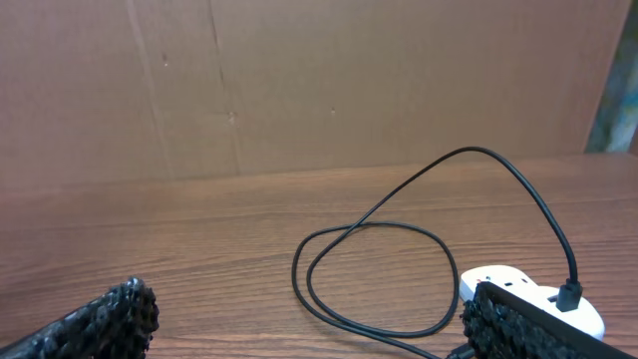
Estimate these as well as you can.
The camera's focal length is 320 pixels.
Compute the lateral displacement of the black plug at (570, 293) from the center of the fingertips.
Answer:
right 183 millimeters
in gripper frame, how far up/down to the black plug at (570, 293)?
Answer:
down 101 millimeters
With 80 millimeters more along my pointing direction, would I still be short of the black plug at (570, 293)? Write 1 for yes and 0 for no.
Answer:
1
